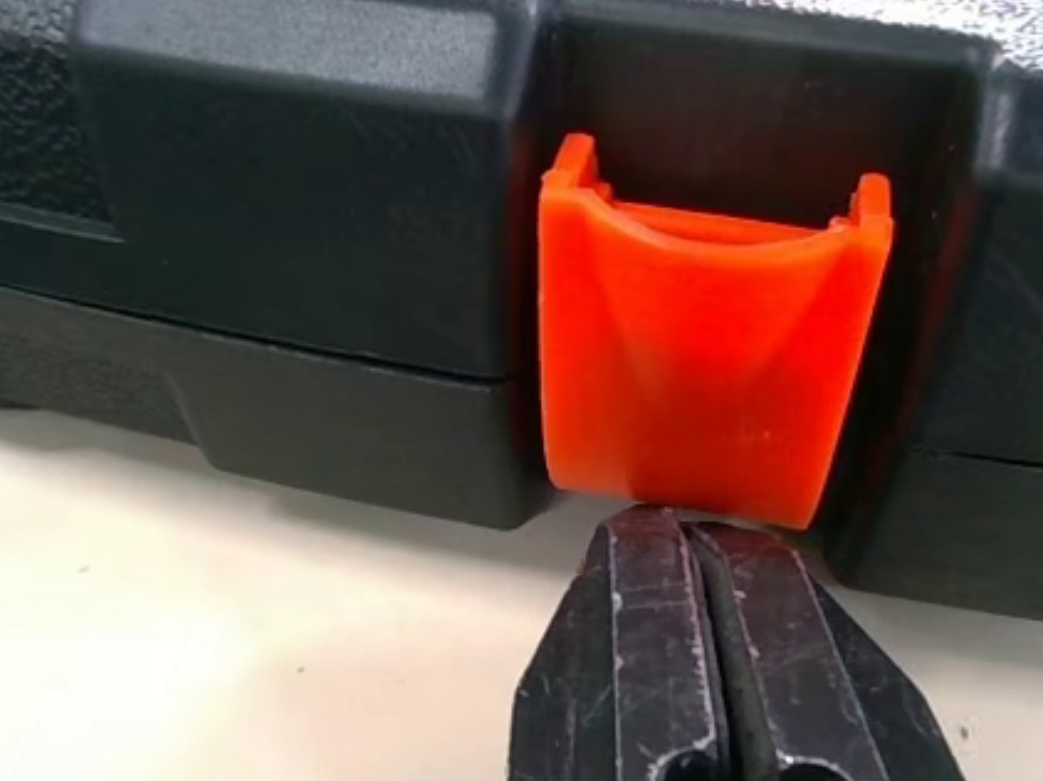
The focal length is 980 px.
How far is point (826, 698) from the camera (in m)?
0.067
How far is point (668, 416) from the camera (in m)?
0.090
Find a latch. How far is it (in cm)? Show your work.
Position in the image: (700, 362)
Edges: (540, 311), (863, 355)
Size in the image = sqrt((863 - 540)^2 + (355 - 311)^2) = 326 px
Real size: about 2.8 cm
Depth = focal length * real size / size in the image = 980 * 2.8 / 326 = 8.4 cm
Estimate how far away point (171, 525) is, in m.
0.119
